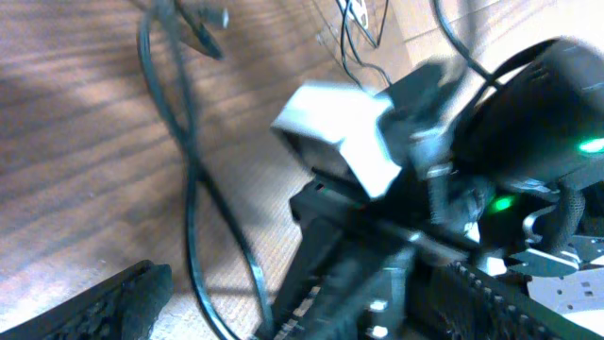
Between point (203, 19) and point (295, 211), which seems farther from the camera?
point (203, 19)

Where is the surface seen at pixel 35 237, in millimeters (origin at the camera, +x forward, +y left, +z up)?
(123, 109, -27)

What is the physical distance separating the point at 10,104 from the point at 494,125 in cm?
22.2

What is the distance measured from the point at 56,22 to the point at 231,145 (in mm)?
116

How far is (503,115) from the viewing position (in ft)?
0.506

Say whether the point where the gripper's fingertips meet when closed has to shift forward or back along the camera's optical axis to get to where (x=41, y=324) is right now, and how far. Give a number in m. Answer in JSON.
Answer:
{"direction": "back", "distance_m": 0.037}

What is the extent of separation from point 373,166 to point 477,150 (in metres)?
0.092

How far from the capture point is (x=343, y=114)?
10.1cm

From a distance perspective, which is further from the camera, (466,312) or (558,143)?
(558,143)

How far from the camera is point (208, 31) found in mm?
228

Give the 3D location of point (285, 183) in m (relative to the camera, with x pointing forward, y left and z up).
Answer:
(0.268, 0.016, -0.012)

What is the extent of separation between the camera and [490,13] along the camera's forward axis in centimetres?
69.9

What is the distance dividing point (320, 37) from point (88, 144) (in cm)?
32.0

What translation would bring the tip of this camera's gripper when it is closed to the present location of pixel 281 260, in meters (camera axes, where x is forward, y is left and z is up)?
(0.148, 0.017, -0.037)

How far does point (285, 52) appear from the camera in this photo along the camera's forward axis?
31.4cm

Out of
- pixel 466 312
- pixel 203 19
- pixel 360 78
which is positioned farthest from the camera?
pixel 360 78

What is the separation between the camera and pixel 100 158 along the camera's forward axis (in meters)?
0.149

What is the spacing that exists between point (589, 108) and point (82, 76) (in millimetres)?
230

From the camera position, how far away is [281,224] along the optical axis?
25.2cm

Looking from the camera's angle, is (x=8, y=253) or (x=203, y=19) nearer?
(x=8, y=253)

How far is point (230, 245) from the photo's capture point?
20.4 centimetres

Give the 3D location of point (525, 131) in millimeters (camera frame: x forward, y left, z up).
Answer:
(146, -106, 19)

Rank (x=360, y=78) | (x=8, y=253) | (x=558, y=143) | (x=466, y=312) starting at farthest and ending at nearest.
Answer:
1. (x=360, y=78)
2. (x=558, y=143)
3. (x=8, y=253)
4. (x=466, y=312)

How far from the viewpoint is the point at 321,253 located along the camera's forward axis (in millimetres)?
136

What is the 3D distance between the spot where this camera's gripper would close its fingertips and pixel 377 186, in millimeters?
45

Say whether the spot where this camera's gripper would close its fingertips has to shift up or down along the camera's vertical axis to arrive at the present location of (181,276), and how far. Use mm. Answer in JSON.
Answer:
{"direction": "down", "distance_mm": 26}

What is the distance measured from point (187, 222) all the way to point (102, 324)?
0.112 m
